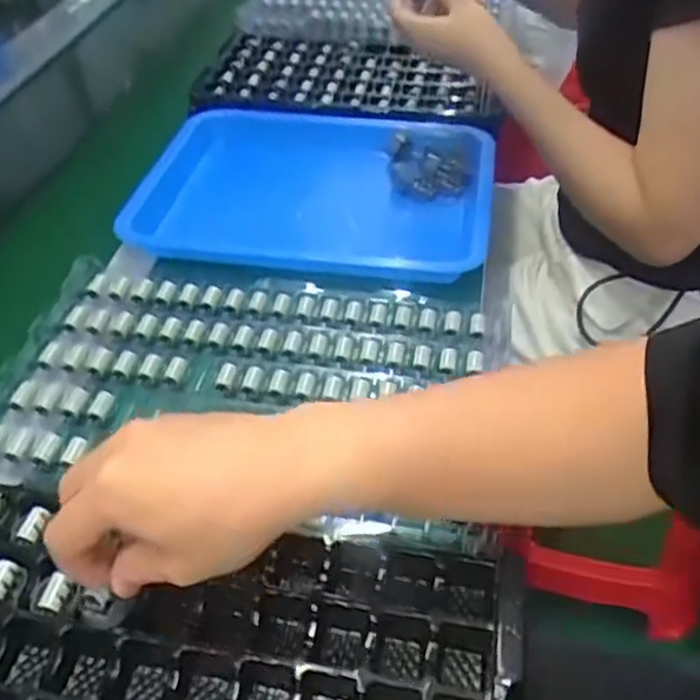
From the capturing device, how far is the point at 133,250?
67.0 centimetres

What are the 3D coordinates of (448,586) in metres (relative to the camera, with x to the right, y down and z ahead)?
(0.058, 0.139, 0.441)

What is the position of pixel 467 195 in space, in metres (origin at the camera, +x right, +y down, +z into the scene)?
(0.118, -0.156, 0.756)

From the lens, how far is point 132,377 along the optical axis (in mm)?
554

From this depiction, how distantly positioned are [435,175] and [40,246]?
1.736 m

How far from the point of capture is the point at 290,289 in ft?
2.035

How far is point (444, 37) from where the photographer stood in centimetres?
74.5

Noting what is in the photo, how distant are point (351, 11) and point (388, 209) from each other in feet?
1.401

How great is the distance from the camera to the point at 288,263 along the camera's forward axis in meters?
0.645

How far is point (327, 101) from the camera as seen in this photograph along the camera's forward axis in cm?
86.3

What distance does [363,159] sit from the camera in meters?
0.794

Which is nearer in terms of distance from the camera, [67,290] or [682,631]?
[67,290]

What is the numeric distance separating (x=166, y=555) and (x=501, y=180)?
914mm

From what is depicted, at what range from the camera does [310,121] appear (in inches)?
32.29

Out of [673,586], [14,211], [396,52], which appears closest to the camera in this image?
[396,52]

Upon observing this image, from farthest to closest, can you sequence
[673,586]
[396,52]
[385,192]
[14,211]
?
[14,211]
[673,586]
[396,52]
[385,192]

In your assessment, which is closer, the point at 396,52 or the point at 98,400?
the point at 98,400

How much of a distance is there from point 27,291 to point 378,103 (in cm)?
163.7

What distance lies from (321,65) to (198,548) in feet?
2.426

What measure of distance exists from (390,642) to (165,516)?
0.155 metres

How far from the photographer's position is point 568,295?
86.6 centimetres

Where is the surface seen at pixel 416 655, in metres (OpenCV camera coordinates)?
(0.037, 0.169, 0.414)

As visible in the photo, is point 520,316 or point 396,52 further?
point 396,52
